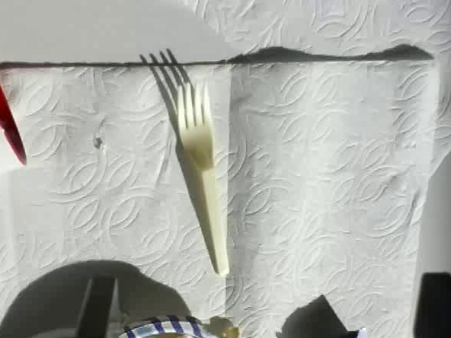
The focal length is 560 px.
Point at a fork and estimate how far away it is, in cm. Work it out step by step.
Pixel: (195, 122)
Opposite edges: (189, 83), (213, 268)
Span in the image = sqrt((213 - 189)^2 + (268 - 83)^2) = 187 px
Real span ≈ 14.2 cm
Distance = focal length * real span / span in the image = 560 * 14.2 / 187 = 42.5 cm
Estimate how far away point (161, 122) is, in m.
0.392
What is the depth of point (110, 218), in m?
0.403
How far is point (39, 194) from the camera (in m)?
0.384
